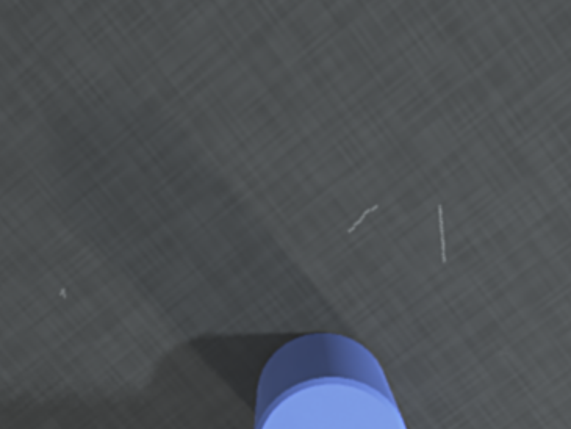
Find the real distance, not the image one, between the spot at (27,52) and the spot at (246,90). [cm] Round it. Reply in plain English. Straight-line distance, the spot at (27,52) to the spot at (246,90): 5 centimeters.
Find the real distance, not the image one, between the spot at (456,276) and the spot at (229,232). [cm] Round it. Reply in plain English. Straight-line distance, the spot at (456,276) to the spot at (229,232): 6 centimeters.
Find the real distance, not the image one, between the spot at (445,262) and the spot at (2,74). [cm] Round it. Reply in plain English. Straight-line distance, the spot at (445,262) to the spot at (2,74): 12 centimeters.
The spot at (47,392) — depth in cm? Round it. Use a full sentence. The distance between the camera and the spot at (47,392) comes out to 18 centimeters.
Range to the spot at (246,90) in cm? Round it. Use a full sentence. As far as I can tell, the spot at (246,90) is 17 centimeters from the camera.
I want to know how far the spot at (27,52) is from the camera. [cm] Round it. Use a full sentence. The z-distance from the camera to the spot at (27,52) is 17 centimeters.
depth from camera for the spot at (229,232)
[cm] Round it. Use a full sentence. Along the camera's viewing axis, the spot at (229,232) is 18 centimeters out.
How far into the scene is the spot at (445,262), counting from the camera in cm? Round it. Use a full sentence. In camera coordinates, the spot at (445,262) has a depth of 18 centimeters.
